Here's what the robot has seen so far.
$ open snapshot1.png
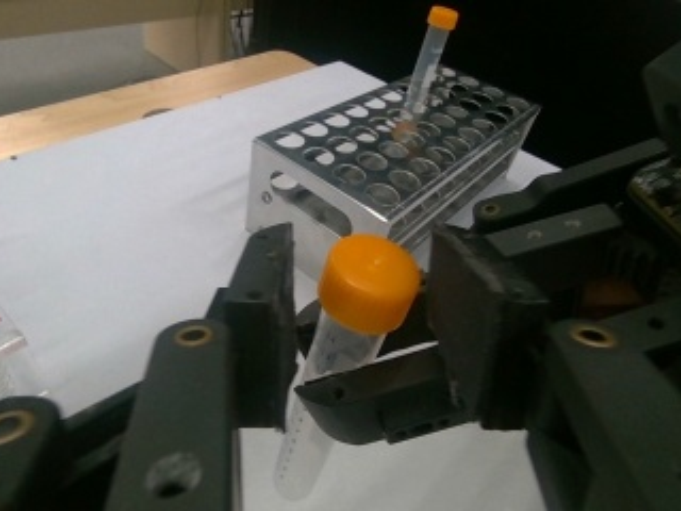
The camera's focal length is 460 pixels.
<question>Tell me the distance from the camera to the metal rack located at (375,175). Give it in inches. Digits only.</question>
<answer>10.7</answer>
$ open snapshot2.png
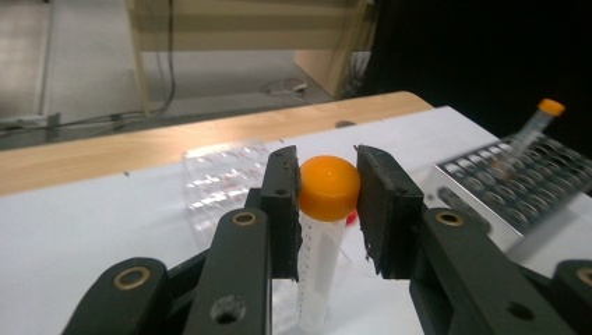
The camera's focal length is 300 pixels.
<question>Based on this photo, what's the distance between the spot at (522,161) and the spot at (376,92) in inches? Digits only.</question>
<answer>50.8</answer>
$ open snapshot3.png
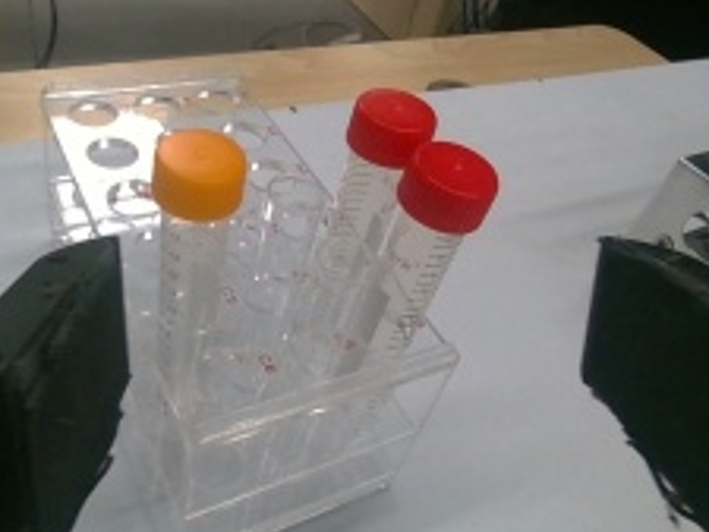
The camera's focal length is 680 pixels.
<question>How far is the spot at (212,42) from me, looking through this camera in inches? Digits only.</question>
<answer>72.6</answer>
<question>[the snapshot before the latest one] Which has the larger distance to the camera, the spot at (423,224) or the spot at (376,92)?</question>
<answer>spot at (376,92)</answer>
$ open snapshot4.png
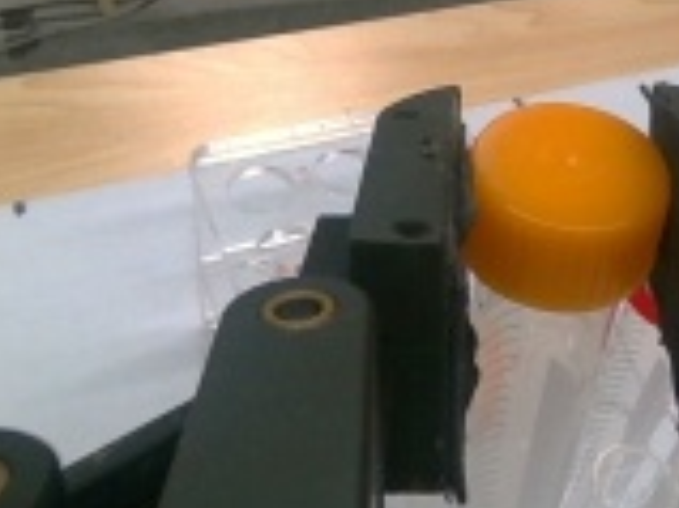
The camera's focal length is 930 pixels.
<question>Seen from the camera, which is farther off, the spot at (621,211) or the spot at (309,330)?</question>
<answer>spot at (621,211)</answer>
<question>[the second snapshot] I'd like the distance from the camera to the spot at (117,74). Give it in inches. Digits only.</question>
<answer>70.4</answer>
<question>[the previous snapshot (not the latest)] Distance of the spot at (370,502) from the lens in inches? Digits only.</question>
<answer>9.1</answer>
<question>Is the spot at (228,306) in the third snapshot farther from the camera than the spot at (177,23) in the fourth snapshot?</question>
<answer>no</answer>
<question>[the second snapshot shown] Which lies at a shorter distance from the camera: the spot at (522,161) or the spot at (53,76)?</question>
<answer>spot at (522,161)</answer>
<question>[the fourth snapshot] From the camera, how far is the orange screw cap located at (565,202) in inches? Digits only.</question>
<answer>3.8</answer>
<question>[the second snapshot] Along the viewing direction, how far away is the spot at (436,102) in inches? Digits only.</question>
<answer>50.4</answer>
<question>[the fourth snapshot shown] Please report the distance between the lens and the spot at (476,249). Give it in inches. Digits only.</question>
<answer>4.1</answer>
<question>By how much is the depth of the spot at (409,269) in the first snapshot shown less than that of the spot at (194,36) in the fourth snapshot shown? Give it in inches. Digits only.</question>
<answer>56.9</answer>
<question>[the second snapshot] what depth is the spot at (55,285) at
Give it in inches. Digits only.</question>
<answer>9.3</answer>
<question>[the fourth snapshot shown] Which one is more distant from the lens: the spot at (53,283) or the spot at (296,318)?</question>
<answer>spot at (53,283)</answer>
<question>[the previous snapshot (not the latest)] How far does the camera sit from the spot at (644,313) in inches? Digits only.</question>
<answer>3.7</answer>
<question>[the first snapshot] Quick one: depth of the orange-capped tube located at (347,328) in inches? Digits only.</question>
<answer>4.0</answer>
